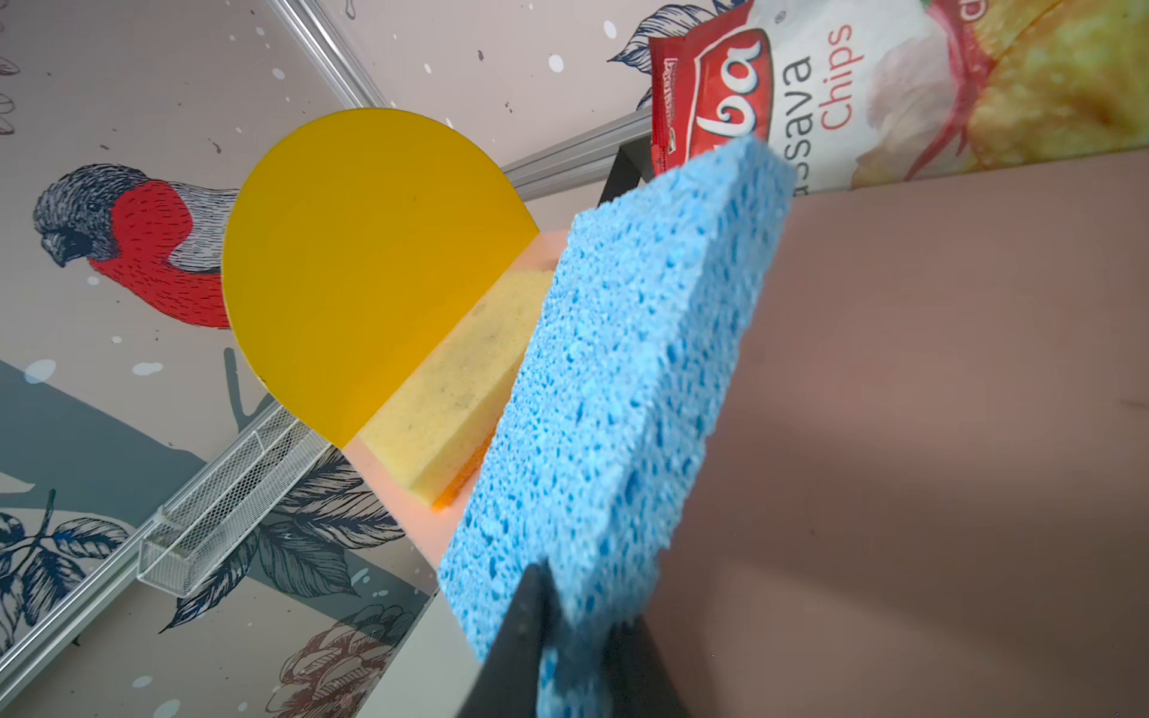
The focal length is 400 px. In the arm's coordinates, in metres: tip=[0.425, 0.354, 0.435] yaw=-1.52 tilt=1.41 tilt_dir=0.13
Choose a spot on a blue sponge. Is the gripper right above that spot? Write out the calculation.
Blue sponge: pixel (596, 452)
Spot straight below the gripper: (573, 584)
Error right in the picture ≈ 0.019 m
Error up in the picture ≈ 0.008 m
Picture right, in the arm's axes = (cos(yaw), sin(yaw)) = (cos(-1.52), sin(-1.52)) = (0.051, -0.999)
Picture up, in the arm's axes = (-sin(yaw), cos(yaw)) = (0.999, 0.051)
Move = error right * picture right + error up * picture up = 0.019 * (0.051, -0.999) + 0.008 * (0.999, 0.051) = (0.009, -0.019) m
Goal = tip + move = (0.425, 0.354) + (0.009, -0.019) = (0.434, 0.335) m
Length of the move = sqrt(0.009^2 + (-0.019)^2) = 0.021 m
Lined up (within 0.02 m)? 0.021 >= 0.02, so no
